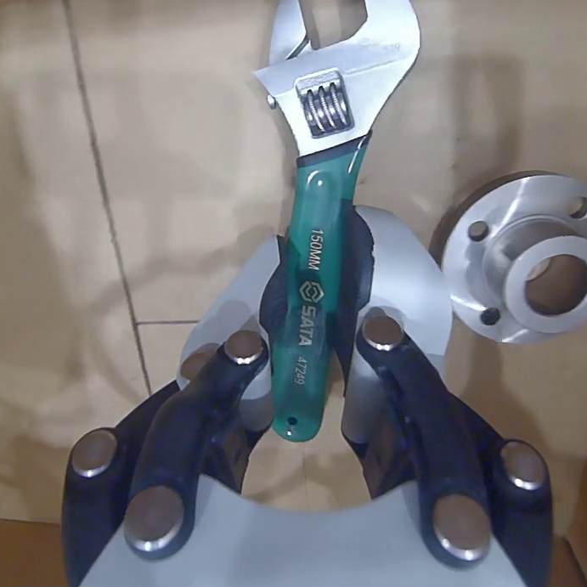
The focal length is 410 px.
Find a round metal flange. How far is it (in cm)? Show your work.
Pixel: (510, 233)
Opposite edges: (511, 178), (559, 333)
Apparent size = √((559 - 511)² + (333 - 178)²) = 162 px
Actual size ≈ 4.6 cm
Distance = focal length × actual size / apparent size = 410 × 4.6 / 162 = 11.6 cm
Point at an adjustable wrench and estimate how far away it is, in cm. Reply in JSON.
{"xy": [334, 81], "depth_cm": 10.9}
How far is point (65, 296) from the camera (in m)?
0.15
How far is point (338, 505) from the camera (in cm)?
17.7
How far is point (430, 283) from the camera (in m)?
0.10
